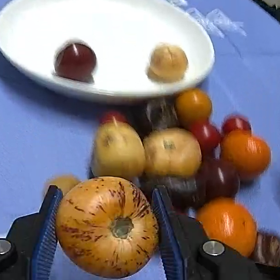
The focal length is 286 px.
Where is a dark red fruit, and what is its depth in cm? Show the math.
Location: (75, 61)
Edge pixels: (56, 57), (95, 65)
Apparent span = sqrt((95 - 56)^2 + (65 - 57)^2) = 40 px
Physical span: about 3.7 cm
Distance = focal length * physical span / apparent span = 286 * 3.7 / 40 = 26.5 cm
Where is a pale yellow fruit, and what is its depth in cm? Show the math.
Location: (168, 62)
Edge pixels: (149, 59), (187, 70)
Apparent span = sqrt((187 - 149)^2 + (70 - 59)^2) = 40 px
Physical span: about 4.0 cm
Distance = focal length * physical span / apparent span = 286 * 4.0 / 40 = 28.6 cm
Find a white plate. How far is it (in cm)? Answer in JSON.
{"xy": [107, 10], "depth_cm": 39.9}
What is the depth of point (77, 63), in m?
0.253
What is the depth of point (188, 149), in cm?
20.8
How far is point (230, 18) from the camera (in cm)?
47.9
